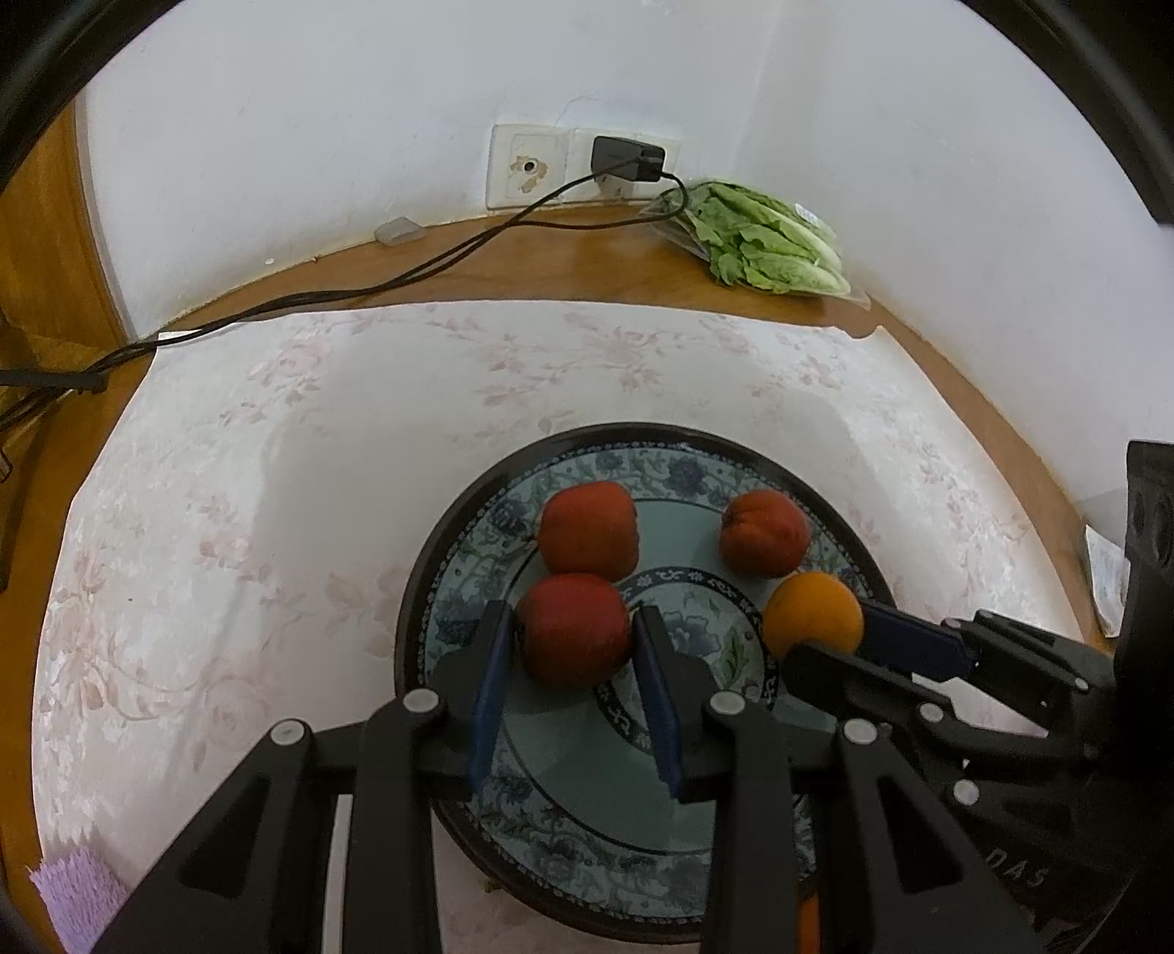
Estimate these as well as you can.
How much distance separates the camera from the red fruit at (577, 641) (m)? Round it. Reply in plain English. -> 0.10 m, roughly.
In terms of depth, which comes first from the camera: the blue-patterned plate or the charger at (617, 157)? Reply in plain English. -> The blue-patterned plate is in front.
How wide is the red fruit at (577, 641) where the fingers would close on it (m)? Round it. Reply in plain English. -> I'd put it at 0.03 m.
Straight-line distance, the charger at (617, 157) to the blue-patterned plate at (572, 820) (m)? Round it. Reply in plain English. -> approx 0.49 m
